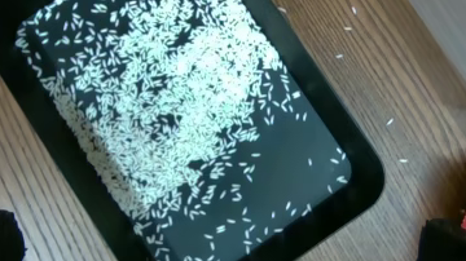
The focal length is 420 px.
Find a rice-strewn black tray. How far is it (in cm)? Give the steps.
Pixel: (198, 259)
Opposite edges: (68, 178), (290, 30)
Size in the image = √((290 − 68)² + (178 − 30)²) = 267 px
Physical size ≈ 19.9 cm
Distance from the camera = focal length × physical size / size in the image = 420 × 19.9 / 267 = 31.3 cm
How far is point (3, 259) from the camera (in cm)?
8.8
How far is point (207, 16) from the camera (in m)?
0.333
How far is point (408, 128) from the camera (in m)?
0.332
